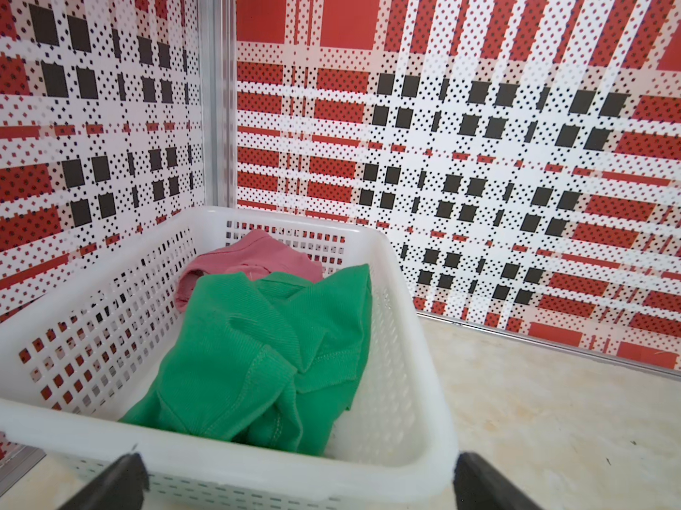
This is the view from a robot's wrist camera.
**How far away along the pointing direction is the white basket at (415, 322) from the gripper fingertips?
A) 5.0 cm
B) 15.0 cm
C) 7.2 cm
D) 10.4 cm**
B)

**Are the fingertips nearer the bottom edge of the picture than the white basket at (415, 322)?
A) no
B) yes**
B)

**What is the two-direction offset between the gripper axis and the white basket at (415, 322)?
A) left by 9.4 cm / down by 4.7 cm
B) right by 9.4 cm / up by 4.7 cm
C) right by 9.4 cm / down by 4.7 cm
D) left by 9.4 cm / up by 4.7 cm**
C)

